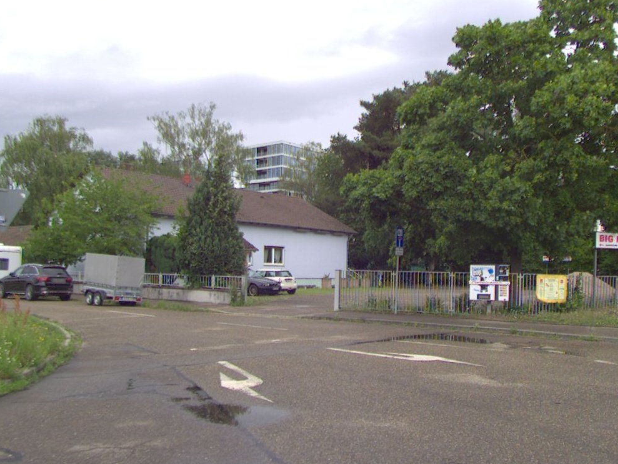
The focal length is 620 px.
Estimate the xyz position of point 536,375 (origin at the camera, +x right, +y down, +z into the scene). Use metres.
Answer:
(3.33, 2.03, 9.09)

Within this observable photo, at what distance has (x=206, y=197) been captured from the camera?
26.7m

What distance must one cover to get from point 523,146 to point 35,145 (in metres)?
65.1

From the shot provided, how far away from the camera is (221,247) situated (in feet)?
85.1

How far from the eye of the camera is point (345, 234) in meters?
51.3

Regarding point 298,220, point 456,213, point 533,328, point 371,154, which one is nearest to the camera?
point 533,328

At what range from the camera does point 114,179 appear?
33.0 meters

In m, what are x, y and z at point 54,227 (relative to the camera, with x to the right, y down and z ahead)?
(-13.90, -0.20, 33.52)

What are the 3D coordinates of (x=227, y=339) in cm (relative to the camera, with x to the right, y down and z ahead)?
(-181, 227, 1348)

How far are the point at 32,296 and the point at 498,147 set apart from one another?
20422 millimetres

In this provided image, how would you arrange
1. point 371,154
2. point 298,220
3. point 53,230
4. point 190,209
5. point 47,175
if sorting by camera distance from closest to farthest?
1. point 190,209
2. point 53,230
3. point 298,220
4. point 371,154
5. point 47,175

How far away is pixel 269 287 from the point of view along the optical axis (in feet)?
106

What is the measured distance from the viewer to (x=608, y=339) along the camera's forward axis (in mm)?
14230

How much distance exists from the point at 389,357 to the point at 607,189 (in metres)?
13.7

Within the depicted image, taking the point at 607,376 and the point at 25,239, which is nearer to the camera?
the point at 607,376

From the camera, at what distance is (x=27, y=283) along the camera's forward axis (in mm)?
27235

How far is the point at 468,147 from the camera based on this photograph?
2067 cm

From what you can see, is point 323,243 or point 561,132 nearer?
point 561,132

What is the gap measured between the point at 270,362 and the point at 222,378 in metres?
1.55

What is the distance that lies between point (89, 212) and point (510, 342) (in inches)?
996

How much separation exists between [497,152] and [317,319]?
7.67m

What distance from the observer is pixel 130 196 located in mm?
33737
